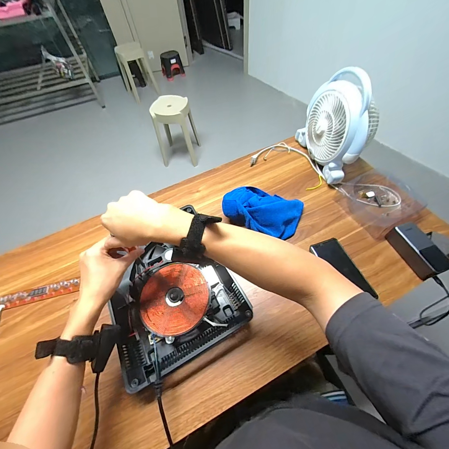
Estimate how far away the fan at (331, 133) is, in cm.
64.8
